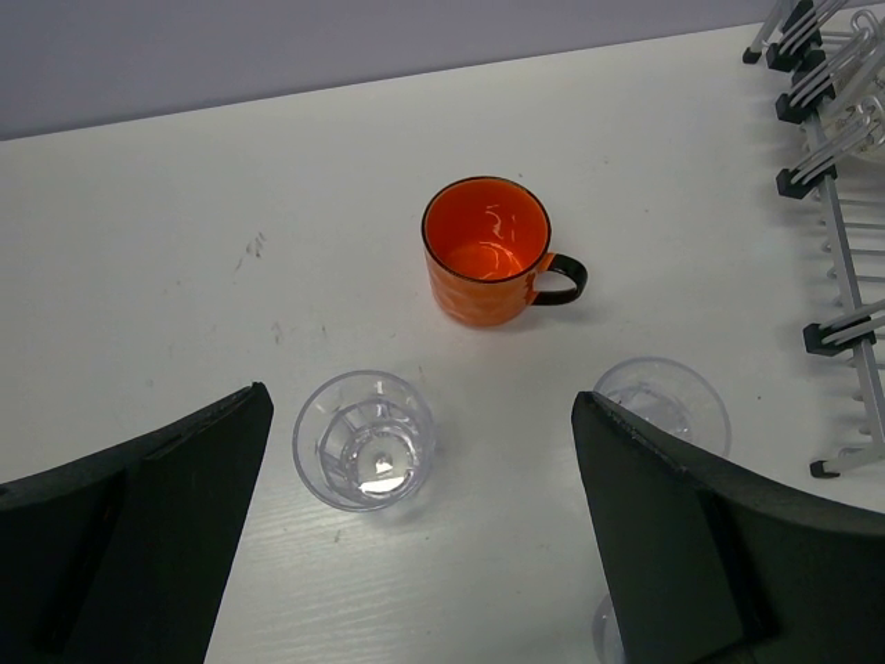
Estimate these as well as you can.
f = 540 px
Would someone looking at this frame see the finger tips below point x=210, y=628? No.
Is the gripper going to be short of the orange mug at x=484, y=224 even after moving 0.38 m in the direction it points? No.
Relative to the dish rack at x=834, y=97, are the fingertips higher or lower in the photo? Lower.
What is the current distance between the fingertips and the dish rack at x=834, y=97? 0.445 m.
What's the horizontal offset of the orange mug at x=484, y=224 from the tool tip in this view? 0.037 m to the right.
